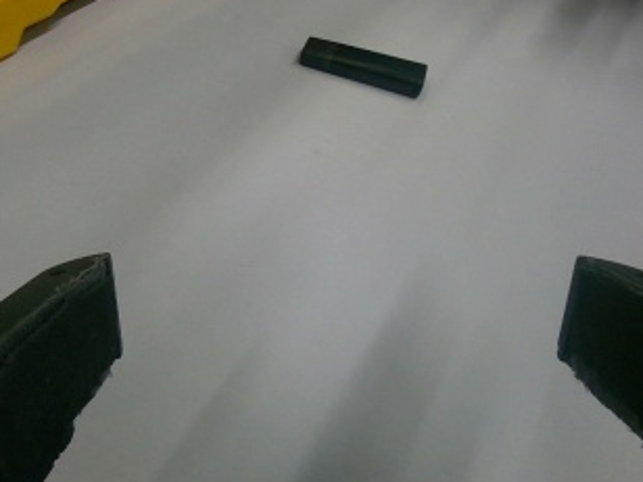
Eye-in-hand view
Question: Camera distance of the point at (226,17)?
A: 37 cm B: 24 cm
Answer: B

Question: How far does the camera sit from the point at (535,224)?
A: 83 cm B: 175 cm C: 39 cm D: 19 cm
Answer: D

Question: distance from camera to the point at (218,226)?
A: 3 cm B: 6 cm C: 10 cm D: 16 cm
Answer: D

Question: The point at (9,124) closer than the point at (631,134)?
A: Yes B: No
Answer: A

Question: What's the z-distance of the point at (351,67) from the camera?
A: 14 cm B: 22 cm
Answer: B

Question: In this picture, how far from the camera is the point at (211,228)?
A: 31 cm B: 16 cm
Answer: B

